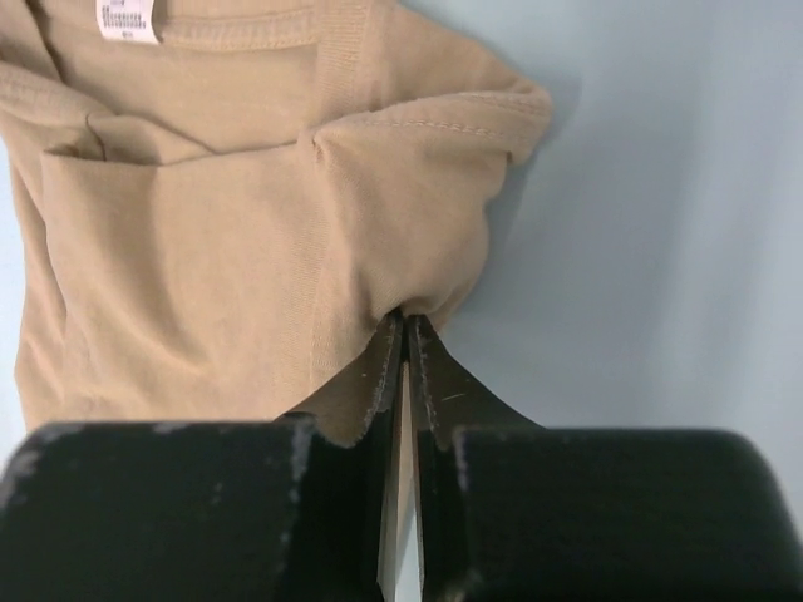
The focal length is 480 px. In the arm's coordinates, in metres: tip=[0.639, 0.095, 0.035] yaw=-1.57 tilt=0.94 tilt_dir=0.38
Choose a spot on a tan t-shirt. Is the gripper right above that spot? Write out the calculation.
Tan t-shirt: at (239, 238)
Spot straight below the gripper: (427, 347)
Gap right in the image ~ -0.088 m
Gap up in the image ~ 0.044 m
Image right, in the arm's axes = (cos(yaw), sin(yaw)) = (cos(-1.57), sin(-1.57)) = (0.001, -1.000)
Image up, in the arm's axes = (-sin(yaw), cos(yaw)) = (1.000, 0.001)
Move = gap right * image right + gap up * image up = -0.088 * (0.001, -1.000) + 0.044 * (1.000, 0.001) = (0.044, 0.088) m
New position = tip + move = (0.639, 0.095) + (0.044, 0.088) = (0.683, 0.183) m
Length of the move = sqrt(0.044**2 + 0.088**2) = 0.098 m
Lined up (within 0.02 m)? 0.098 >= 0.02, so no
